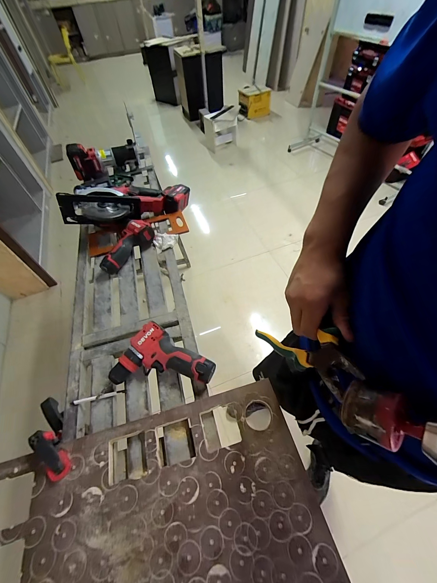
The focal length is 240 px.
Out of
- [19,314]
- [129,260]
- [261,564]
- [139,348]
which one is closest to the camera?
[261,564]

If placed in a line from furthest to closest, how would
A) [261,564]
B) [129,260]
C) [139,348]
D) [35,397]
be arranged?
[35,397] > [129,260] > [139,348] > [261,564]

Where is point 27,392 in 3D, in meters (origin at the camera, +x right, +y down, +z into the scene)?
(-1.131, 0.599, 1.425)

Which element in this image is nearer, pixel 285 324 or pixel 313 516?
pixel 313 516

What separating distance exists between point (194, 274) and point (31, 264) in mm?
1077

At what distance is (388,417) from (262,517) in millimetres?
306

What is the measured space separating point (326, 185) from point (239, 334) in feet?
4.091

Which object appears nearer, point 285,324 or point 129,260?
point 129,260

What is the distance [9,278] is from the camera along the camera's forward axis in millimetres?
1548

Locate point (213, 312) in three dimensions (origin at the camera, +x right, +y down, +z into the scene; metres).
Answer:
(-0.031, 0.142, 1.592)

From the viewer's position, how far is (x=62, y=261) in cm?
177.5

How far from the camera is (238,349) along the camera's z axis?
1.462 metres

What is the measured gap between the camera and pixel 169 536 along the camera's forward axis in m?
0.369

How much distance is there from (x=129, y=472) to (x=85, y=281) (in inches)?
19.10

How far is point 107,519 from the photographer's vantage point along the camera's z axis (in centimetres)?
38.2

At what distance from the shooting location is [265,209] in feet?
6.760

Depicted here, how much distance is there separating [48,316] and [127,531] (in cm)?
169.9

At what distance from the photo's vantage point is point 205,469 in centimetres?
41.4

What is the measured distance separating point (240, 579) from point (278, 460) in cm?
15.5

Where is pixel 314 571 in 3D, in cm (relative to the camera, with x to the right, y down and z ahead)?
(13.4, 39.3, 33.8)

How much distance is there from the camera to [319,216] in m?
0.340

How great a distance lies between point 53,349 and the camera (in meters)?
1.647
